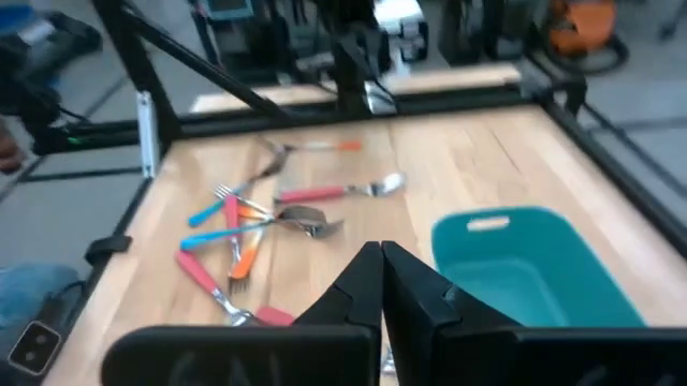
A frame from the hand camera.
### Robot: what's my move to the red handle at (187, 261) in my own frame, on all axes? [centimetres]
left: 21.4 cm / down: 18.1 cm / forward: 28.7 cm

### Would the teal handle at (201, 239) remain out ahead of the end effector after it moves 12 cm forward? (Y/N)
Y

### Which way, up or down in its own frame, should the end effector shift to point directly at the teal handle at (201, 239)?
down

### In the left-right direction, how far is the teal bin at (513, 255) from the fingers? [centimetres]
right: 18.3 cm

